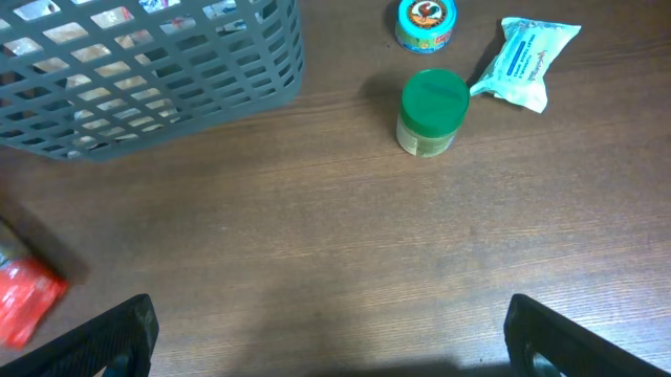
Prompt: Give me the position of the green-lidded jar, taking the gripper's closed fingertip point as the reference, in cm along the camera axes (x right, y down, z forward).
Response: (10.3, -12.3, 24.1)

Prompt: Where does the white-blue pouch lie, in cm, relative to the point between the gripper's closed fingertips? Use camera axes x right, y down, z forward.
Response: (24.1, -21.1, 30.2)

